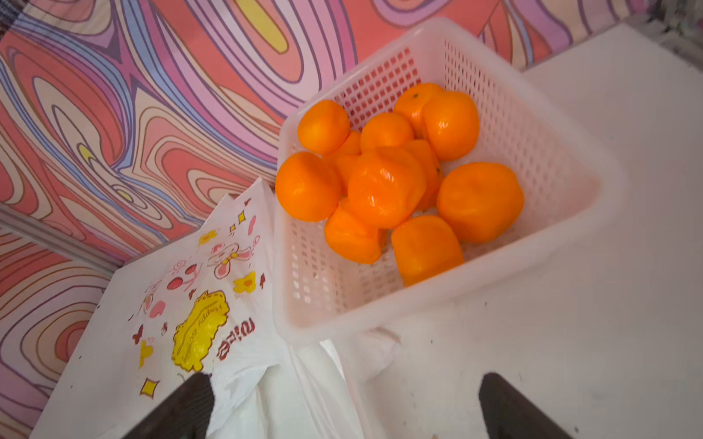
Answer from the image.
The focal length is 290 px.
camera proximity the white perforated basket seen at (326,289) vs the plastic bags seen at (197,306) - The white perforated basket.
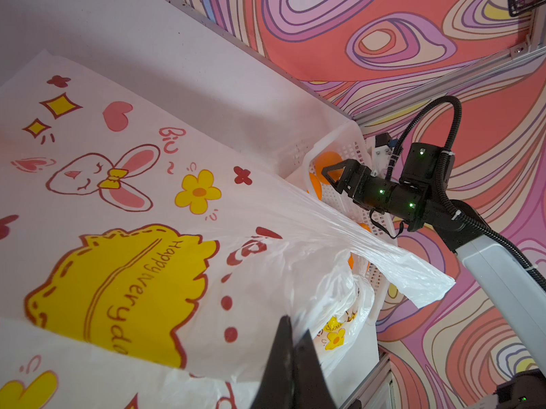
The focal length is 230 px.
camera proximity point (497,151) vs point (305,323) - Point (305,323).
